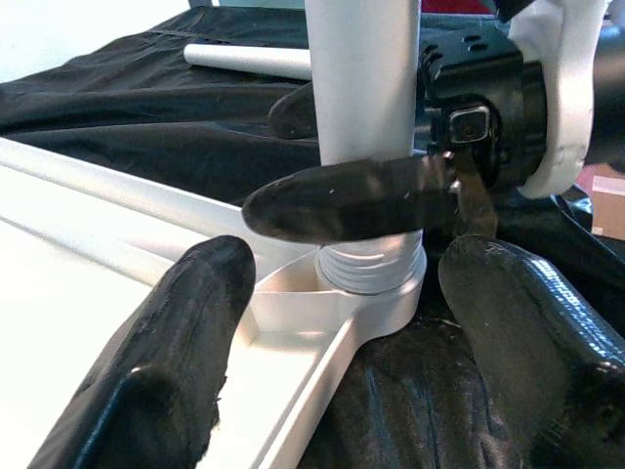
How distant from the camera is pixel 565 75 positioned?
0.382ft

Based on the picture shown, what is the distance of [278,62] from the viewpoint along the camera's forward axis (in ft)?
1.348

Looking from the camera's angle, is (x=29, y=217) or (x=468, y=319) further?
(x=29, y=217)

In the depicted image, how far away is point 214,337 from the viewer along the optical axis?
0.242ft

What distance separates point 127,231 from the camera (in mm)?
263

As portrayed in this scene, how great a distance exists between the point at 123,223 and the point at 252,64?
0.252 m

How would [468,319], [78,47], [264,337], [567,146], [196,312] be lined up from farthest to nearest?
1. [78,47]
2. [264,337]
3. [567,146]
4. [468,319]
5. [196,312]

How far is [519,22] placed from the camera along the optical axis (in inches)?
4.96

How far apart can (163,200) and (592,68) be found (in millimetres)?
230

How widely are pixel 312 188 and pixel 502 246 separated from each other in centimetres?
7.1

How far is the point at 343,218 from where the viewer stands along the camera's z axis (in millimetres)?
137

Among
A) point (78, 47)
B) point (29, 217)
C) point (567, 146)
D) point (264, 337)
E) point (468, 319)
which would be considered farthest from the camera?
point (78, 47)

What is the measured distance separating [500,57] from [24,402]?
24.1 cm

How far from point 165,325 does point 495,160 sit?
0.379 ft

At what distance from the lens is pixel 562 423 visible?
0.199ft

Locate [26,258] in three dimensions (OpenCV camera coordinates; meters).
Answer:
(-0.191, 0.015, 0.260)

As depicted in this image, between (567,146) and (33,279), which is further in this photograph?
(33,279)

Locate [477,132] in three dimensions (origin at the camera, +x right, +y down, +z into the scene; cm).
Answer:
(5.2, -3.4, 12.8)

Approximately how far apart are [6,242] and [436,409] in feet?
0.971

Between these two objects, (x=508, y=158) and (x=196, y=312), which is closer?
(x=196, y=312)

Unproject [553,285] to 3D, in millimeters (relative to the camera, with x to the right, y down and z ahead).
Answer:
(40, 8, 67)

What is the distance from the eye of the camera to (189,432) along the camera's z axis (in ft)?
0.214

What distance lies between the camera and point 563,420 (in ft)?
0.199
